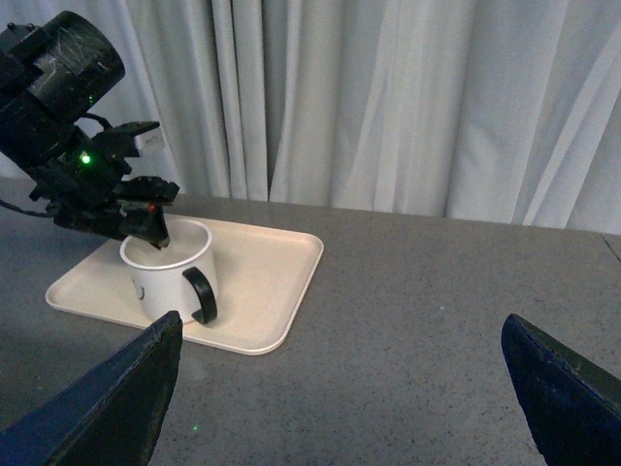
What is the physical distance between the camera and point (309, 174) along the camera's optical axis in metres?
0.642

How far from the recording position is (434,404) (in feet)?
1.124

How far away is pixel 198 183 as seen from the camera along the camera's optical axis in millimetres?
702

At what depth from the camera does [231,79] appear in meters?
0.560

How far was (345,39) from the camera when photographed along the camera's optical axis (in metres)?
0.503

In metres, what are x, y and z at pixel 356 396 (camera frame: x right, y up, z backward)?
(0.042, -0.144, -0.350)

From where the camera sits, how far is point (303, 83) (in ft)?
1.800

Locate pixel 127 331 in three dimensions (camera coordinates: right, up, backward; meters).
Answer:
(-0.200, -0.102, -0.419)

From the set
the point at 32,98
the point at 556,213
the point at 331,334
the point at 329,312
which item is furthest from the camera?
the point at 556,213

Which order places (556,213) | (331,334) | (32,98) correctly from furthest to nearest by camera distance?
(556,213)
(331,334)
(32,98)

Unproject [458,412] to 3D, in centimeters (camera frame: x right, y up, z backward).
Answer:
(12.9, -15.3, -33.6)

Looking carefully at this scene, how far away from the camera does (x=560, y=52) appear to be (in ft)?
1.445

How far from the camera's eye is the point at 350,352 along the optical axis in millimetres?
393

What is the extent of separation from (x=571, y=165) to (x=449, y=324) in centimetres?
28.4

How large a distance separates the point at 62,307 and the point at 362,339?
13.63 inches

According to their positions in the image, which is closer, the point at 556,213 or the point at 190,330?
the point at 190,330

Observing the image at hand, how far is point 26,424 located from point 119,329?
1.316 feet

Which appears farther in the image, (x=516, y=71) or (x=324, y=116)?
(x=324, y=116)

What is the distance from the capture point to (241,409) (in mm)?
341

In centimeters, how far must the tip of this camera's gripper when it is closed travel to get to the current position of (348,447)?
25.8

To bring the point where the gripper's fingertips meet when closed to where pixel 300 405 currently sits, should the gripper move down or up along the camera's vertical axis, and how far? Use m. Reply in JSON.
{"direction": "down", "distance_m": 0.127}

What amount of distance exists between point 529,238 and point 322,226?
308 mm

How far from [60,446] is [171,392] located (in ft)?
0.116

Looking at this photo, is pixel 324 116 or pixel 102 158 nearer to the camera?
pixel 102 158

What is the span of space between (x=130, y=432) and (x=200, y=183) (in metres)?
0.660

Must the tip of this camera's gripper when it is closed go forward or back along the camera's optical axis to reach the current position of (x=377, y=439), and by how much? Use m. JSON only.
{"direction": "forward", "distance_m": 0.216}

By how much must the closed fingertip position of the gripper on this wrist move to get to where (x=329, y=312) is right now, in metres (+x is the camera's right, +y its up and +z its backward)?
(0.013, -0.063, -0.343)
